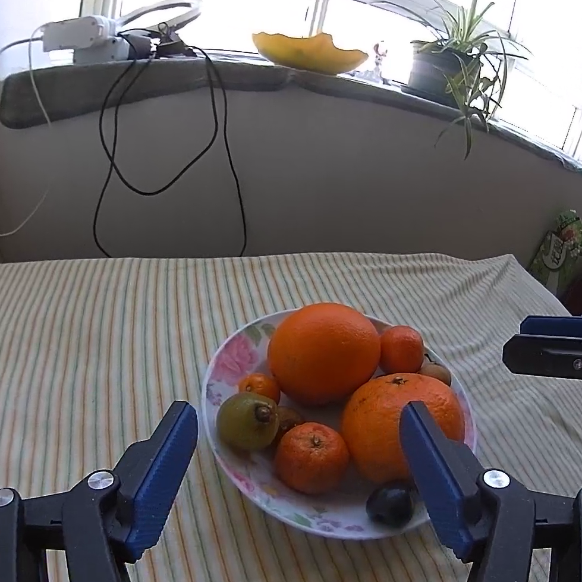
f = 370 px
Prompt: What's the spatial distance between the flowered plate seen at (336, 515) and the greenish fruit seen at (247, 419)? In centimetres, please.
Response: 7 centimetres

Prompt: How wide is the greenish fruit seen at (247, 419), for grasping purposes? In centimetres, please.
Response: 3 centimetres

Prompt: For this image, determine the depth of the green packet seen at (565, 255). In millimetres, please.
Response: 708 millimetres

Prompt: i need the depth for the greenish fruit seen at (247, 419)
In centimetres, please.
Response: 17 centimetres

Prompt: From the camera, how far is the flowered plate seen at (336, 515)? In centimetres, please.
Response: 16 centimetres

